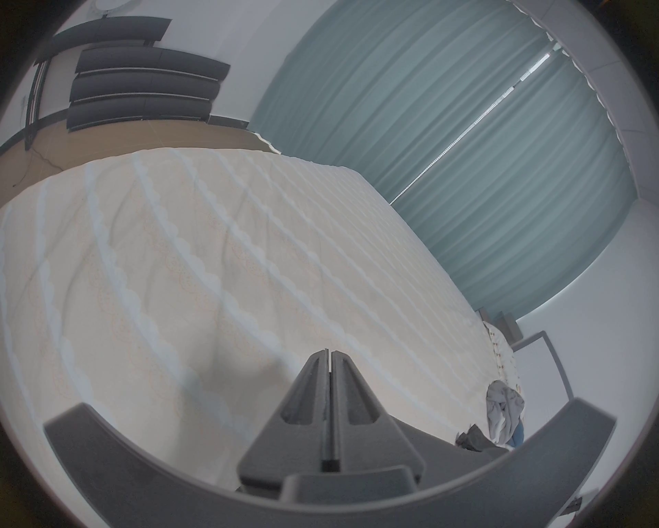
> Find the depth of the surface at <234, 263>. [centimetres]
Approximately 19.5 cm.
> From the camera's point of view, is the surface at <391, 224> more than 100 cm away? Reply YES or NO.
NO.
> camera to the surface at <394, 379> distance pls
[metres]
Approximately 0.237 m.
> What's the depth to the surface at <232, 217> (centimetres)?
Approximately 23.3 cm.
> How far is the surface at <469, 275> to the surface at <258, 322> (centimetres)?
Approximately 166.6 cm.
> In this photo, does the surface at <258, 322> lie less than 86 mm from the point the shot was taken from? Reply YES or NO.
NO.
